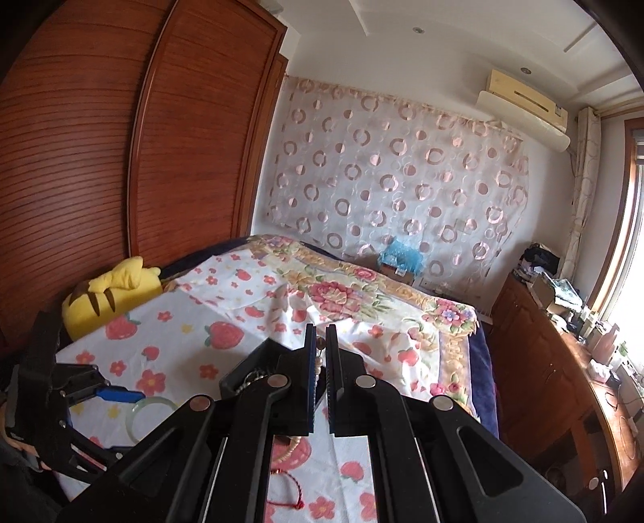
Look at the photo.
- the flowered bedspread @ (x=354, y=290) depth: 1310 millimeters
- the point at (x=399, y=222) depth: 2010 millimeters
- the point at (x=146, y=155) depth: 688 millimeters
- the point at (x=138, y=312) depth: 423 millimeters
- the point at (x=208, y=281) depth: 938 millimeters
